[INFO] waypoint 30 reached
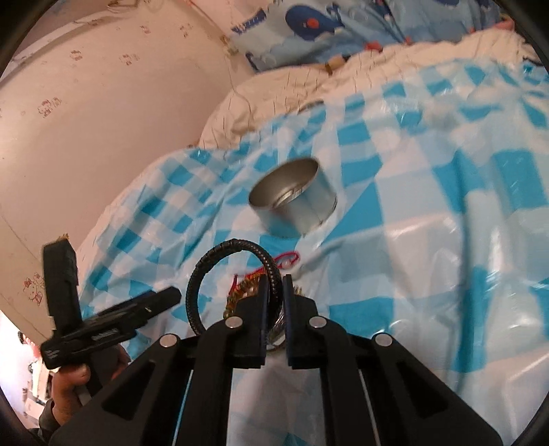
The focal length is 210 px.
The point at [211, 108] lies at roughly 104 centimeters from the camera.
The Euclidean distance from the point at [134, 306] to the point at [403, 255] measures 21 centimeters.
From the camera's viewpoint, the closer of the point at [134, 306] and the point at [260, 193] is the point at [134, 306].
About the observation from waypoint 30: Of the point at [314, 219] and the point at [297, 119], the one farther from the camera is the point at [297, 119].
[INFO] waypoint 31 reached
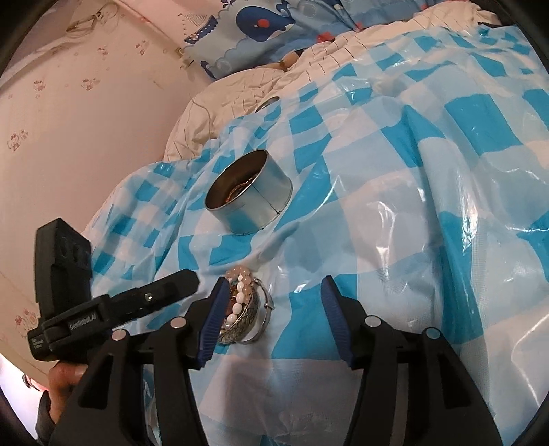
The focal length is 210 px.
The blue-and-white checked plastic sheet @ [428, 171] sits 9 centimeters from the camera.
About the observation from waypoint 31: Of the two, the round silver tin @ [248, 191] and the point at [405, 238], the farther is the round silver tin @ [248, 191].
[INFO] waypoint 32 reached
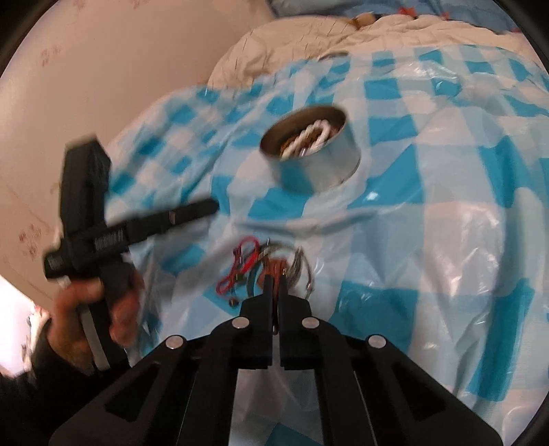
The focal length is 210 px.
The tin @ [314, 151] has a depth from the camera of 16 centimeters.
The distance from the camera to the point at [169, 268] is 23 centimeters.
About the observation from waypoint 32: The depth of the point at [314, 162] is 17 centimeters.
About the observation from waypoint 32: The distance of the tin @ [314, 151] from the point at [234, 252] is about 12 centimeters.
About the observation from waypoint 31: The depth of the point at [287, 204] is 23 centimeters.
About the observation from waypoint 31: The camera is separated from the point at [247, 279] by 18 centimeters.
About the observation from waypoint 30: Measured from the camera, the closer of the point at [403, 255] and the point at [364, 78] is the point at [403, 255].
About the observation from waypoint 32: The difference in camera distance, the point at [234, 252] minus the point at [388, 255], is 8 centimeters.
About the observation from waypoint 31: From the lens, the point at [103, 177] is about 67 centimeters away.
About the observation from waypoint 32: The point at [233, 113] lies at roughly 51 centimeters from the camera.
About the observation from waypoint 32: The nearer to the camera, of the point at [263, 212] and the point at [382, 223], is the point at [382, 223].
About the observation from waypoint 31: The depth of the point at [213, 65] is 79 centimeters.
